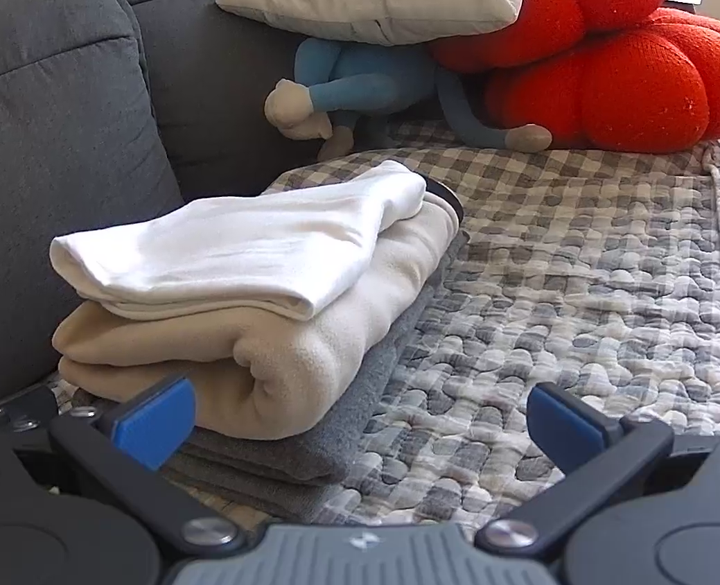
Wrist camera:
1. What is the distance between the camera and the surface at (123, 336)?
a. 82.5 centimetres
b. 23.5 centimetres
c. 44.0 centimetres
b
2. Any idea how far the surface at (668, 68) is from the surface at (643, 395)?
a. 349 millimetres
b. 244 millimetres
a
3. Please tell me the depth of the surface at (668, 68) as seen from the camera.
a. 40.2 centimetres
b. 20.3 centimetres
a
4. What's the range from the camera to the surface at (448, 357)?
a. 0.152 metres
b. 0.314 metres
b
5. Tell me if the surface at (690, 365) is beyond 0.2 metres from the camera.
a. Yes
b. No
a
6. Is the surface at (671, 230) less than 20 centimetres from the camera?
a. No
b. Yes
a
